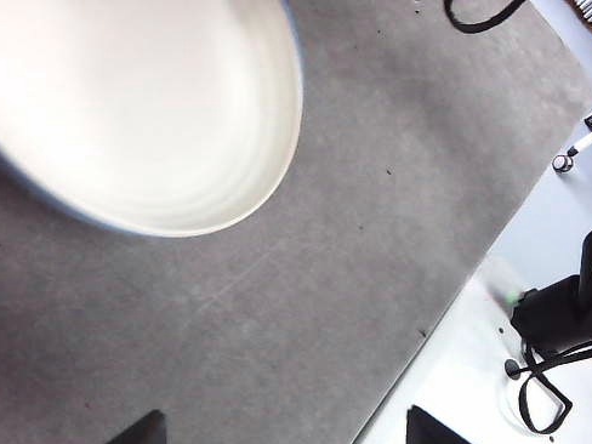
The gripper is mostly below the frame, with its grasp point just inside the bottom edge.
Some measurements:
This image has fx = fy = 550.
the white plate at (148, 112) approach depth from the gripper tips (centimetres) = 26.1
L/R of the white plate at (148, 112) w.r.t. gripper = left
